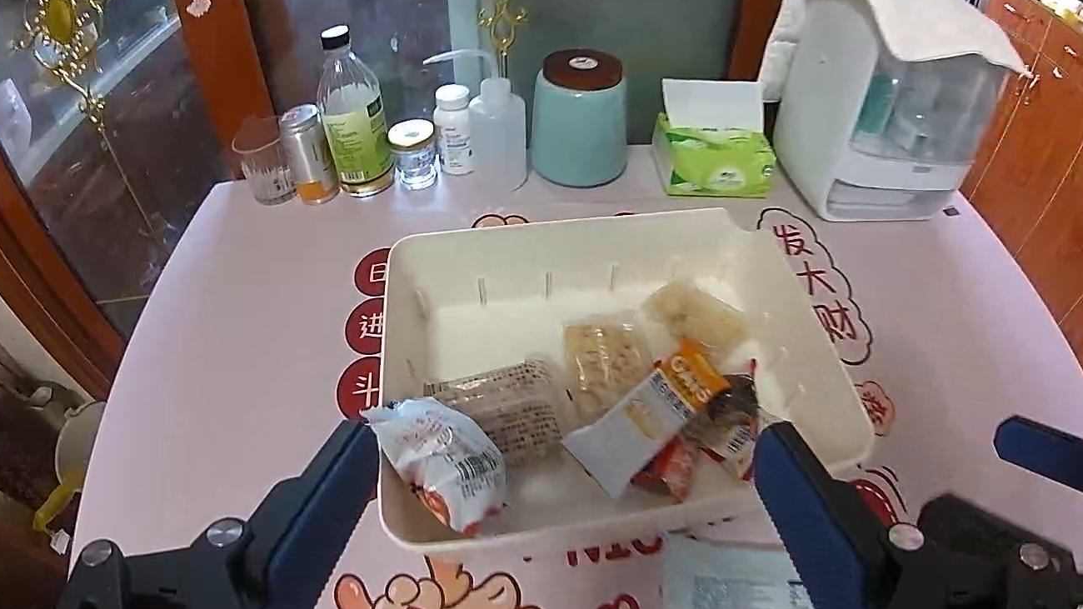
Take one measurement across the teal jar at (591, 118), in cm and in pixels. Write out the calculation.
Real size ≈ 10.3 cm
Endpoints: (532, 118), (626, 118)
Size in the image = 626 - 532 = 94 px
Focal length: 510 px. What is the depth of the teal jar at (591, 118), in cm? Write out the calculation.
Distance = focal length · real size / size in the image = 510 · 10.3 / 94 = 55.9 cm
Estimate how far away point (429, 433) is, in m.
0.27
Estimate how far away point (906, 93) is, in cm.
43.9
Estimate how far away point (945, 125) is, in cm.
46.2
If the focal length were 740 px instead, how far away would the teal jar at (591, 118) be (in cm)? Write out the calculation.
Distance = focal length · real size / size in the image = 740 · 10.3 / 94 = 81.1 cm
